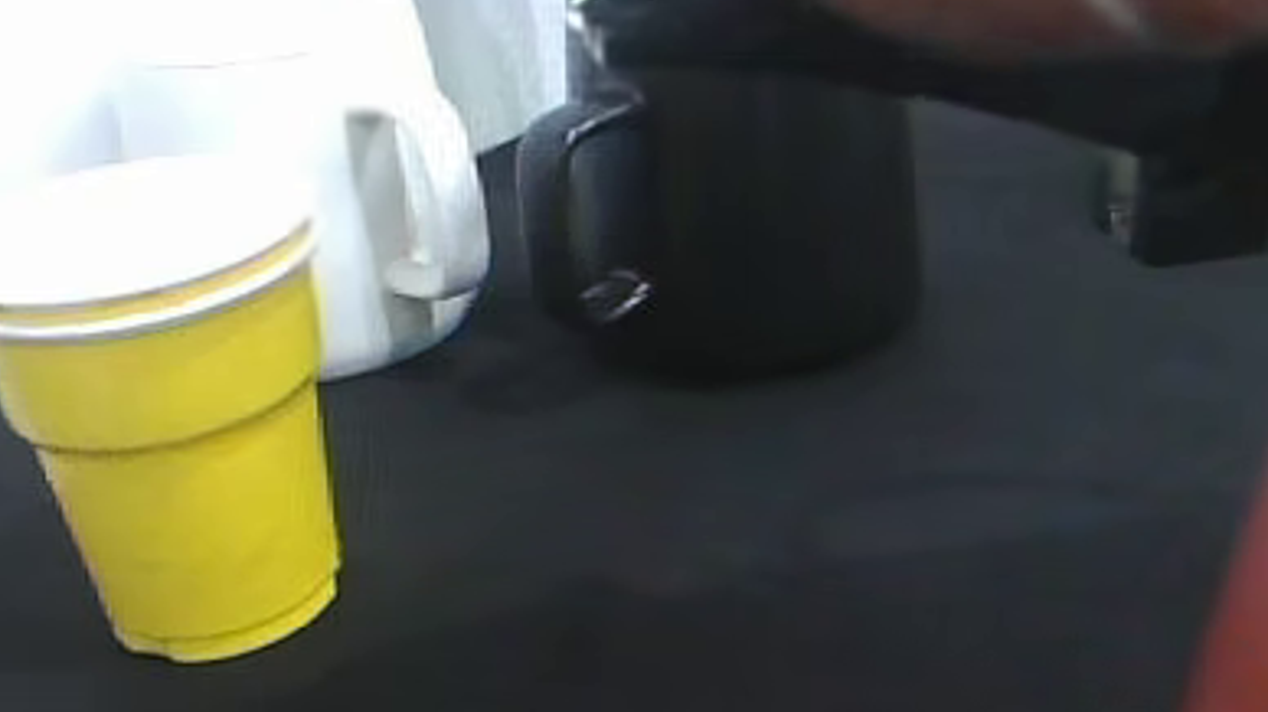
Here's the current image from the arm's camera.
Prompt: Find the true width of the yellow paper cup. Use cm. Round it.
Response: 6

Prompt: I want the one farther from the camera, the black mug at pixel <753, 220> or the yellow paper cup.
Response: black mug

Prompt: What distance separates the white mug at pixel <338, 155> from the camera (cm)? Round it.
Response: 41

